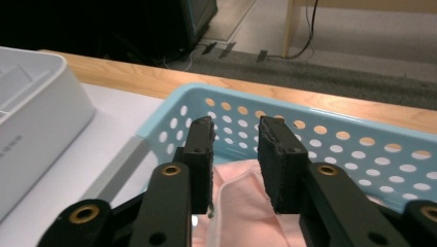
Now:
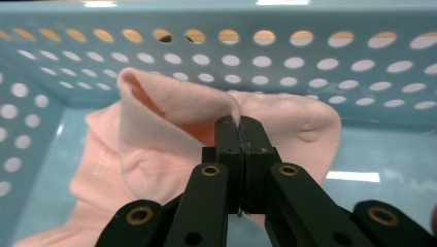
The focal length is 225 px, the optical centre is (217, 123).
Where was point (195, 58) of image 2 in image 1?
[332, 146]
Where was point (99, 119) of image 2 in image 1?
[232, 167]
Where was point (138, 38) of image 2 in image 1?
[301, 126]
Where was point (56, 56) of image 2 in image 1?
[231, 120]
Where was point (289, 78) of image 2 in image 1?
[398, 177]
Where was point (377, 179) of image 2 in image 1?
out of view
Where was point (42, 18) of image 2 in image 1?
[248, 102]
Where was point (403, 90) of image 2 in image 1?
out of view
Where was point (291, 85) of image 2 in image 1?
[397, 183]
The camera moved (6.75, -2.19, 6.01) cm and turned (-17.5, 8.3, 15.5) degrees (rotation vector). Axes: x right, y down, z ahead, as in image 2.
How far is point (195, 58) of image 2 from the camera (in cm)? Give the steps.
Match in image 1: (332, 146)
Lens distortion: small
With the camera's turn undone = (332, 146) rotated by (17.5, -8.3, -15.5) degrees = (290, 51)
Shift in x = 290 − 195 = 95 px
Pixels from centre = 290 − 217 = 73 px
Depth = (focal length × move right − pixels from centre × move ahead) ÷ shift = (225 × 6.75 − 73 × 6.01) ÷ 95 = (1518.75 − 438.73) ÷ 95 = 1080.02 ÷ 95 = 11.4 cm
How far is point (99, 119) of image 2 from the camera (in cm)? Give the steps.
Match in image 1: (232, 167)
Lens distortion: small
With the camera's turn undone = (232, 167) rotated by (17.5, -8.3, -15.5) degrees = (201, 97)
Shift in x = 201 − 99 = 102 px
Pixels from centre = 201 − 217 = -16 px
Depth = (focal length × move right − pixels from centre × move ahead) ÷ shift = (225 × 6.75 − (-16) × 6.01) ÷ 102 = (1518.75 − (-96.16)) ÷ 102 = 1614.91 ÷ 102 = 15.8 cm
